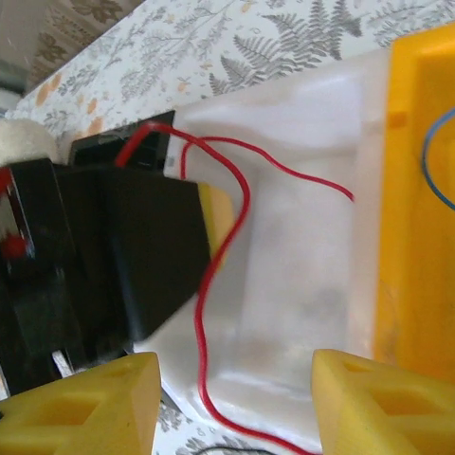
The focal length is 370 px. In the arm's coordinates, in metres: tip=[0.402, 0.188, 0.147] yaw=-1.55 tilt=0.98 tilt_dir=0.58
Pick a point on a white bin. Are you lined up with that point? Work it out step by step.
White bin: at (292, 293)
Going straight down, the gripper lands at: (389, 359)
Offset right in the picture ≈ -0.053 m
Offset up in the picture ≈ 0.040 m
Picture right, in the arm's axes = (cos(yaw), sin(yaw)) = (cos(-1.55), sin(-1.55)) = (0.021, -1.000)
Picture up, in the arm's axes = (-sin(yaw), cos(yaw)) = (1.000, 0.021)
Move = offset right · picture right + offset up · picture up = -0.053 · (0.021, -1.000) + 0.040 · (1.000, 0.021) = (0.039, 0.054) m
New position = tip + move = (0.402, 0.188) + (0.039, 0.054) = (0.441, 0.242) m
Distance to move = √(0.039² + 0.054²) = 0.067 m
Lined up (within 0.02 m)? 0.067 ≥ 0.02, so no
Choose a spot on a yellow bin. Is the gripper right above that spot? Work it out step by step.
Yellow bin: at (448, 267)
Going straight down, the gripper lands at: (389, 359)
Offset right in the picture ≈ 0.035 m
Offset up in the picture ≈ 0.041 m
Picture right, in the arm's axes = (cos(yaw), sin(yaw)) = (cos(-1.55), sin(-1.55)) = (0.021, -1.000)
Picture up, in the arm's axes = (-sin(yaw), cos(yaw)) = (1.000, 0.021)
Move = offset right · picture right + offset up · picture up = 0.035 · (0.021, -1.000) + 0.041 · (1.000, 0.021) = (0.042, -0.034) m
New position = tip + move = (0.402, 0.188) + (0.042, -0.034) = (0.444, 0.154) m
Distance to move = √(0.042² + (-0.034)²) = 0.054 m
Lined up (within 0.02 m)? 0.054 ≥ 0.02, so no
